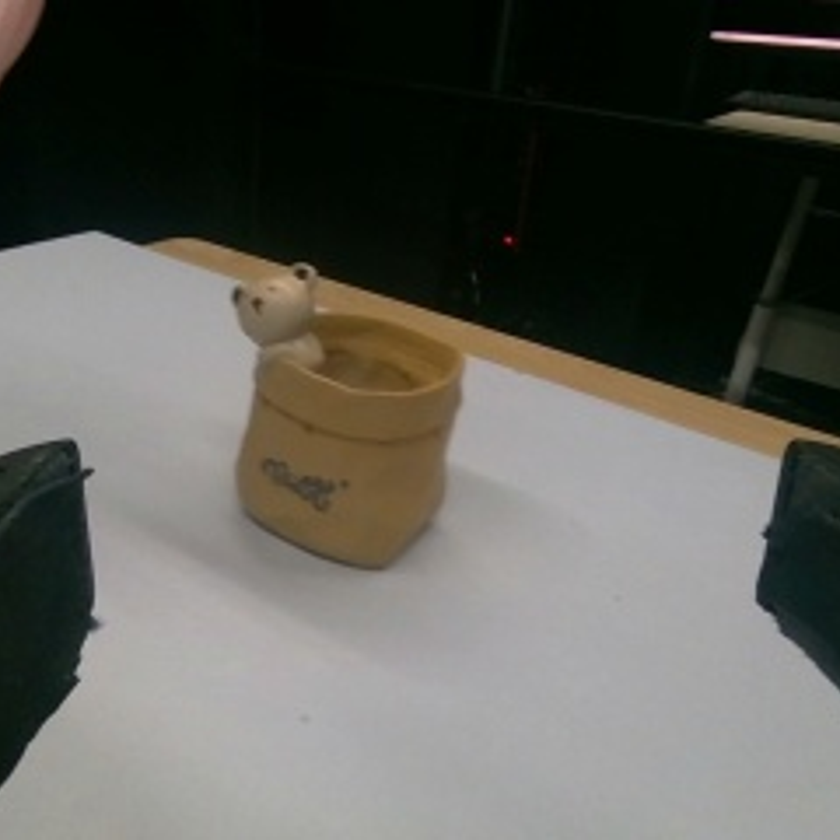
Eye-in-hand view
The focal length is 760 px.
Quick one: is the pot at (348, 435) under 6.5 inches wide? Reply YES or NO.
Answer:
YES
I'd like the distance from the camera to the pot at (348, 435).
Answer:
Roughly 26.5 centimetres from the viewpoint.
